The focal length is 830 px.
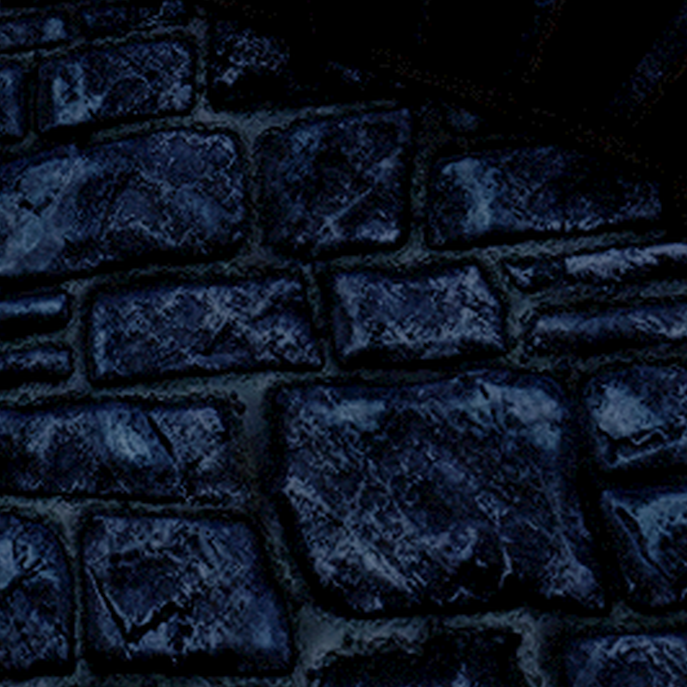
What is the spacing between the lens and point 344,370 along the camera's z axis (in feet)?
10.5

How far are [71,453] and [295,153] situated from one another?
4.86ft

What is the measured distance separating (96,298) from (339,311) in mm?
978

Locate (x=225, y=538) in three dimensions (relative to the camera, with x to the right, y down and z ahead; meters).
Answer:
(-0.45, 0.70, 3.17)

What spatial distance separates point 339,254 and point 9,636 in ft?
6.29

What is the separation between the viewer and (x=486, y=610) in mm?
3125

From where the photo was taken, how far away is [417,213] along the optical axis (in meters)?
3.23

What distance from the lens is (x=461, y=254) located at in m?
3.21

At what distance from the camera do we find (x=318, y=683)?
10.3ft

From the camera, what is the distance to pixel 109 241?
10.7 ft

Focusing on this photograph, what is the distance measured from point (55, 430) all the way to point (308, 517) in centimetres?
104

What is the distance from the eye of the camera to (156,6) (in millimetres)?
3335

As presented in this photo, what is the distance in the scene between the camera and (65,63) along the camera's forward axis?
3335 mm

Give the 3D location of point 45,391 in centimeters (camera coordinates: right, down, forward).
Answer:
(-120, 18, 324)

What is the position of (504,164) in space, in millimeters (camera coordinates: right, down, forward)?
(608, -707, 3229)

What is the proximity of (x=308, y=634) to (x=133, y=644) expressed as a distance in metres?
0.65

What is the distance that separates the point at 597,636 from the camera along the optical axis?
10.2 ft

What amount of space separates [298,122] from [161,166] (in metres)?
0.59

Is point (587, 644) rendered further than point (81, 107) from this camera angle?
No
